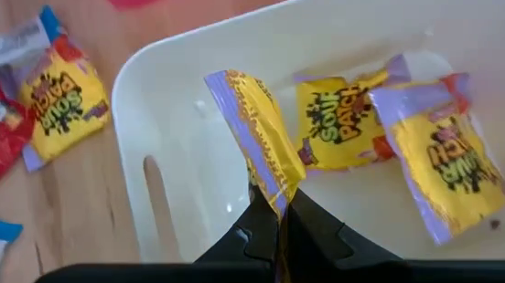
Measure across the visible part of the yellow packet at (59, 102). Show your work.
Physical span ≈ 5.9 cm
Opposite edges: (36, 65), (82, 137)
Apparent span = sqrt((82 - 36)^2 + (137 - 65)^2) = 85 px
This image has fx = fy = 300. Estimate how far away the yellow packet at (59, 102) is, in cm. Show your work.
Distance = focal length * physical span / apparent span = 300 * 5.9 / 85 = 20.8 cm
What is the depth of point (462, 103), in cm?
17.3
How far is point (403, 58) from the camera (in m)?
0.17
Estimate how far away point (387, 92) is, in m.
0.16
